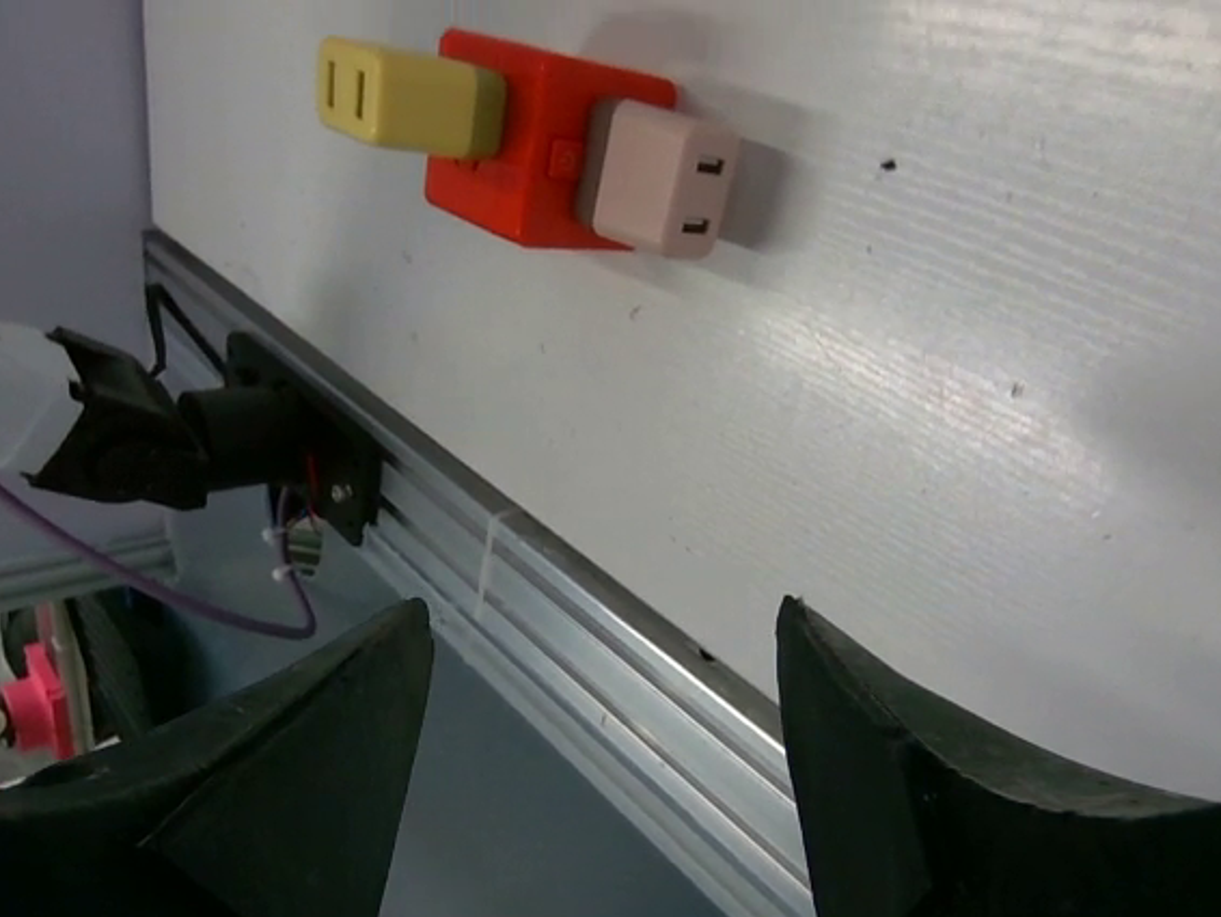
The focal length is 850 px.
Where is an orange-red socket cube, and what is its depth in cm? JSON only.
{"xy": [518, 193], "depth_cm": 26.8}
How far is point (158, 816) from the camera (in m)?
0.066
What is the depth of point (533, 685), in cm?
41.3
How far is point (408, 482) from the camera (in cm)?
46.6
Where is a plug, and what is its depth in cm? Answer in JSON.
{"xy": [393, 98], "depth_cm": 23.9}
